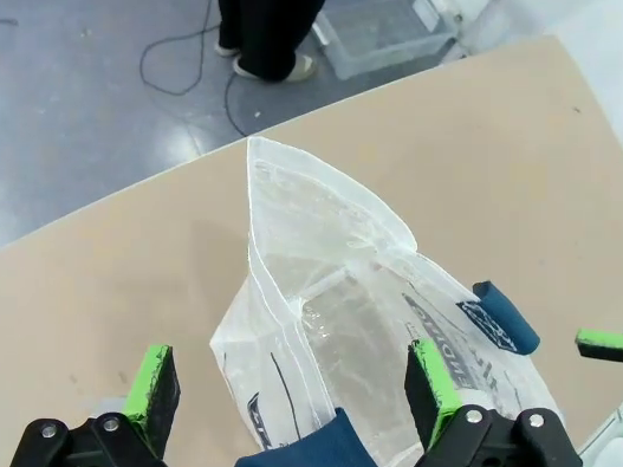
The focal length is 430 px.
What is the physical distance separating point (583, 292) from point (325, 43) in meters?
1.234

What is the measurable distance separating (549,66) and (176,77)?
1302 millimetres

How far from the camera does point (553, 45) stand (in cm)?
60.7

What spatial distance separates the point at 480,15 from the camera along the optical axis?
105.2cm

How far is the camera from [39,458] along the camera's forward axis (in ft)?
0.243

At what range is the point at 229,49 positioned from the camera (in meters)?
1.482

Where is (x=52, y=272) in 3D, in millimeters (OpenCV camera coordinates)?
(-285, 44, 414)

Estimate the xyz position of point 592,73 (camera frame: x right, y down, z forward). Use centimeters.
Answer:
(93.0, -51.9, 113.5)

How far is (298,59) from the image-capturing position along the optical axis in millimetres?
1483

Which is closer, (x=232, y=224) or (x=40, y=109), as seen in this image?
(x=232, y=224)

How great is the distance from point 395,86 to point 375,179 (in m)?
0.136

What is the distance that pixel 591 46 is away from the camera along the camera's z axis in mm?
1083

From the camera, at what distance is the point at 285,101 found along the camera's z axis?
153.1 cm

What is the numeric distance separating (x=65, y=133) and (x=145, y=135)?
0.324 meters

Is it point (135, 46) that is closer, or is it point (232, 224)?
point (232, 224)

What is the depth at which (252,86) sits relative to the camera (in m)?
1.521

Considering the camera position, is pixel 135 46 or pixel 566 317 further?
pixel 135 46

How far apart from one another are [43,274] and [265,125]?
1.171m

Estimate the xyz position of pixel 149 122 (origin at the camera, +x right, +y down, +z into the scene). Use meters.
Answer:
(-0.580, -0.398, 1.433)

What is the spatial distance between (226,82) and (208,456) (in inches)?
54.34

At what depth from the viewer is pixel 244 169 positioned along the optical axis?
47.4 centimetres
